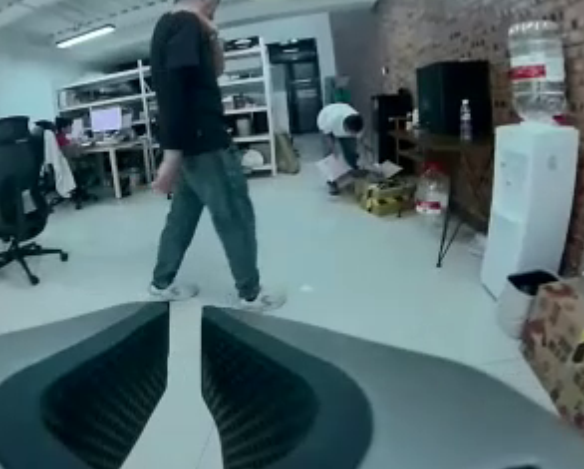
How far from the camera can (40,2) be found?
6.745ft

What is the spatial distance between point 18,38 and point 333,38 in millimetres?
5446

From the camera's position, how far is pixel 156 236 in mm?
2471

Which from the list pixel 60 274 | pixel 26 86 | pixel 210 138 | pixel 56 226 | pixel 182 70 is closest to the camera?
pixel 182 70

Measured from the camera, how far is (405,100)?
333.3cm

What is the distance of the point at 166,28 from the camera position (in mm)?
928

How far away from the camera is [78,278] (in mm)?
1750

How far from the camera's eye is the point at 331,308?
1.64 meters

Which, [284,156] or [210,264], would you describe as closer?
[210,264]

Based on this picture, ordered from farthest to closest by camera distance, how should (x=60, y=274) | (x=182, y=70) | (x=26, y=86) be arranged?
1. (x=26, y=86)
2. (x=60, y=274)
3. (x=182, y=70)

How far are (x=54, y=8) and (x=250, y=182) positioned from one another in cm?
387.7

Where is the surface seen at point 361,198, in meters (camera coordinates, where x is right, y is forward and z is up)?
(0.683, 3.038, 0.331)

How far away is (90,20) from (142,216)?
11.948 ft

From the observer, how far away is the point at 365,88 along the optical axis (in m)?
5.13

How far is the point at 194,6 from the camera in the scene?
100.2 cm

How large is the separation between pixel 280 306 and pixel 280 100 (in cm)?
433.5

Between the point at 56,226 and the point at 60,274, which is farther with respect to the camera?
the point at 56,226

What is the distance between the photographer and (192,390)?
1122 mm

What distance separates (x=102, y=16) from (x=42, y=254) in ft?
13.49

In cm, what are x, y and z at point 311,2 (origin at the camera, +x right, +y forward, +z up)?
(51.2, 375.7, 334.0)

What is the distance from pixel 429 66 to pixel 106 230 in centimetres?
307.0

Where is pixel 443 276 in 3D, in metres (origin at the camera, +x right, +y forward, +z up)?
(0.896, 1.859, -0.267)

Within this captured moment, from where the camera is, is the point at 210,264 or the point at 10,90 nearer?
the point at 210,264
